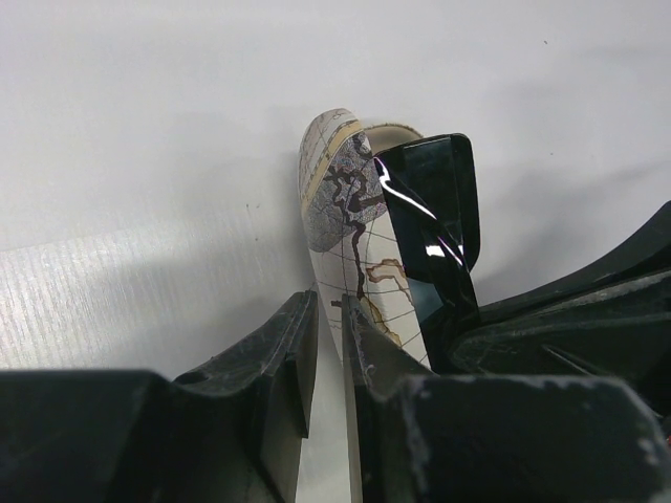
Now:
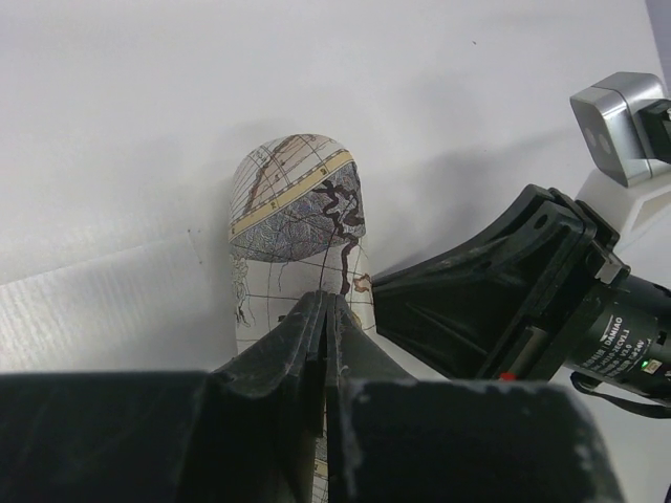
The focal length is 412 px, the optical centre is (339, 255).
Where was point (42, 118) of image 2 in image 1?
[115, 81]
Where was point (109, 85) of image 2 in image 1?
[182, 53]
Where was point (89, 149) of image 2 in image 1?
[157, 114]
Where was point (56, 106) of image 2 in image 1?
[129, 69]
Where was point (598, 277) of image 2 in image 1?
out of view
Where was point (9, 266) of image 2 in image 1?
[71, 224]
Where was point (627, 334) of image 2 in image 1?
out of view
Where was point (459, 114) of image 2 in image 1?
[526, 114]
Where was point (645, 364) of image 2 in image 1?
out of view
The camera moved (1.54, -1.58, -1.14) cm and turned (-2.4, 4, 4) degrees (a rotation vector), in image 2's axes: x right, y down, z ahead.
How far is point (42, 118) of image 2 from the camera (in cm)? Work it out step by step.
Match in image 1: (115, 81)
Lens distortion: small
Corrected for the turn = (115, 81) rotated by (2.4, -4, -4) degrees = (58, 70)
Disparity in y = 70 − 118 = -48 px
Pixels from centre = 70 − 255 = -185 px
Depth = (focal length × move down − pixels from centre × move ahead) ÷ disparity = (412 × (-1.58) − (-185) × (-1.14)) ÷ (-48) = (-650.96 − 210.9) ÷ (-48) = -861.86 ÷ (-48) = 18.0 cm
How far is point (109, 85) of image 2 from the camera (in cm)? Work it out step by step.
Match in image 1: (182, 53)
Lens distortion: small
Corrected for the turn = (182, 53) rotated by (2.4, -4, -4) degrees = (129, 38)
Disparity in y = 38 − 85 = -47 px
Pixels from centre = 38 − 255 = -217 px
Depth = (focal length × move down − pixels from centre × move ahead) ÷ disparity = (412 × (-1.58) − (-217) × (-1.14)) ÷ (-47) = (-650.96 − 247.38) ÷ (-47) = -898.34 ÷ (-47) = 19.1 cm
